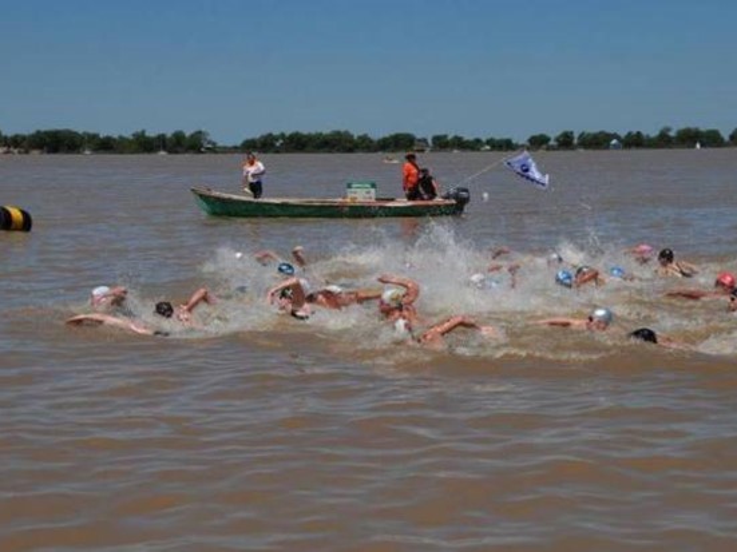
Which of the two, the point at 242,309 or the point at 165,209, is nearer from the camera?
the point at 242,309

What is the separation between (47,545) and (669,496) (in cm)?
354

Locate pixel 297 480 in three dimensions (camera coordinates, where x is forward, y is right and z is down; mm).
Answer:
(6577, -445, 1285)

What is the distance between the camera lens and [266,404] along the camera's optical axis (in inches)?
334

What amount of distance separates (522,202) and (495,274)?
20774 mm

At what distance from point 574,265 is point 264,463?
11.6 metres

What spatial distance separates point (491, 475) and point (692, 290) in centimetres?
852

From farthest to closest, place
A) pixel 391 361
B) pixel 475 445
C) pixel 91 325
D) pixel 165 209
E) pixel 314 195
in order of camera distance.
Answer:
pixel 314 195 > pixel 165 209 > pixel 91 325 > pixel 391 361 > pixel 475 445

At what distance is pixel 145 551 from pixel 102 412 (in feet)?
9.61

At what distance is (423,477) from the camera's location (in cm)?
654

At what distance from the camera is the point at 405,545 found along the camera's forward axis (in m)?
5.51

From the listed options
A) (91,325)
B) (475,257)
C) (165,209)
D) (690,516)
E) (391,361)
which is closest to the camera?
(690,516)

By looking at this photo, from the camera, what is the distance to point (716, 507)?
5993 millimetres

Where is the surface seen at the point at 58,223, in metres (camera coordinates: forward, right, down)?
(26.25, -7.75, -1.30)

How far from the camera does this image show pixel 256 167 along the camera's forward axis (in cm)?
2804

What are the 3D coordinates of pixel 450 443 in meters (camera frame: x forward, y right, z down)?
(7.29, 0.57, 1.17)

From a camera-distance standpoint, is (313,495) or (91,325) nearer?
(313,495)

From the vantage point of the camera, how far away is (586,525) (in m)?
5.74

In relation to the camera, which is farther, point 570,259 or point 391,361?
point 570,259

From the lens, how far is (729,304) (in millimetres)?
13120

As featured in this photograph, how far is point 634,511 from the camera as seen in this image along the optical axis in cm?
594

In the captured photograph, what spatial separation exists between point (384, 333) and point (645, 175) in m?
46.1

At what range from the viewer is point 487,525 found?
5.80 m
